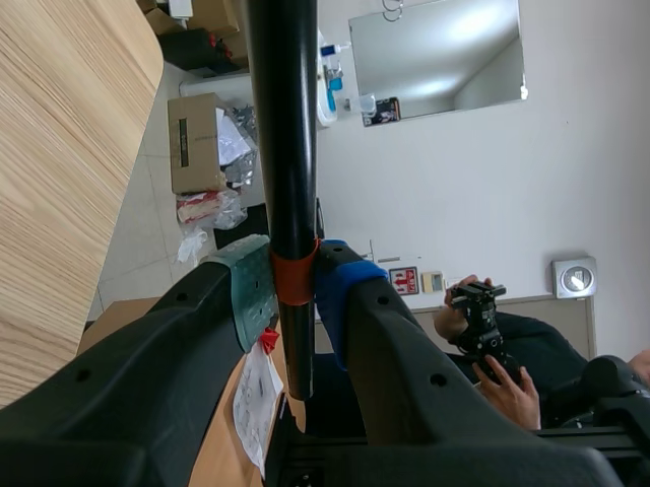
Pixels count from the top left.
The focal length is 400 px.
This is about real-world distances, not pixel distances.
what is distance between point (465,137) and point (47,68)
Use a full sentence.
The actual distance between point (465,137) and point (47,68) is close to 2.09 m.
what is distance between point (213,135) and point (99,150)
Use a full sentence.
The actual distance between point (213,135) and point (99,150) is close to 1.52 m.
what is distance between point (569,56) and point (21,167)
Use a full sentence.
The actual distance between point (569,56) and point (21,167) is close to 2.44 m.
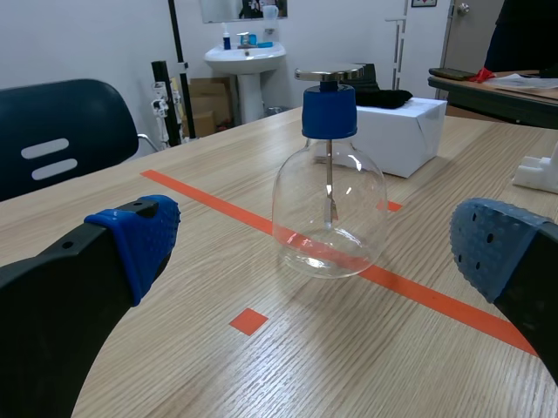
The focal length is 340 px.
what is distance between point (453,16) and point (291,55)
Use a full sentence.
The actual distance between point (453,16) and point (291,55) is close to 1.11 m.
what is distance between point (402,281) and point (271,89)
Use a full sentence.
The actual distance between point (402,281) and point (271,89) is close to 2.44 m.
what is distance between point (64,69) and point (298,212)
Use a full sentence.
The actual distance between point (64,69) and point (298,212) is close to 1.91 m.
